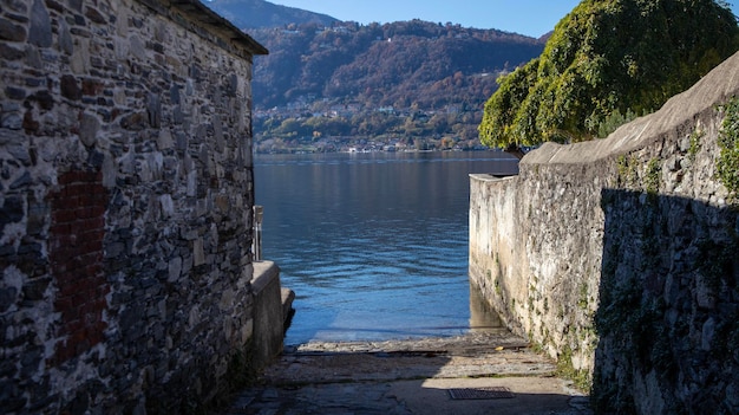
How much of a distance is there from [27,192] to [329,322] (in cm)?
1542

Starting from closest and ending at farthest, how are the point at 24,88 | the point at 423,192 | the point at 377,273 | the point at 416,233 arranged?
the point at 24,88
the point at 377,273
the point at 416,233
the point at 423,192

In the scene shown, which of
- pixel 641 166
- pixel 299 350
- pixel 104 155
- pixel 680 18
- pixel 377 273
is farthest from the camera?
pixel 377 273

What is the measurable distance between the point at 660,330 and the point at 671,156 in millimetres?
1408

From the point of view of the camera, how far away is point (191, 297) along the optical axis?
721 centimetres

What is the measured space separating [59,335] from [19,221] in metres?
0.87

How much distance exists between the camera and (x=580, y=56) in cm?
1681

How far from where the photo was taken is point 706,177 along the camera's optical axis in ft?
16.0

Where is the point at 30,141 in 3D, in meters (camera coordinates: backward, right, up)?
(-4.31, -2.11, 0.41)

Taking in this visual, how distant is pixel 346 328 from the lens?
18.4 m

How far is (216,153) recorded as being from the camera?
803cm

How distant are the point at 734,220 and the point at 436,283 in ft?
68.5

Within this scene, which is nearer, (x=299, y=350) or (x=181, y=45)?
(x=181, y=45)

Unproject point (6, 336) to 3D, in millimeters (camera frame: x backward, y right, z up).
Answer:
(-4141, -2165, -767)

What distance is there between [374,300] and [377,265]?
7056 millimetres

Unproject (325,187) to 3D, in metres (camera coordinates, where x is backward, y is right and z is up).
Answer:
(-70.69, -4.51, 2.04)

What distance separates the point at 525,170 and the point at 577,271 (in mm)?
3774

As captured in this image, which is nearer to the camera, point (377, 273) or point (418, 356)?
point (418, 356)

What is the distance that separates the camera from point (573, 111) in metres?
16.9

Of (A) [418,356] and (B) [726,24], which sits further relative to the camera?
(B) [726,24]

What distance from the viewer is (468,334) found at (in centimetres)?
1495

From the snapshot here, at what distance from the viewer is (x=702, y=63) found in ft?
57.1

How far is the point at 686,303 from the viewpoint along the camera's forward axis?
5.02m
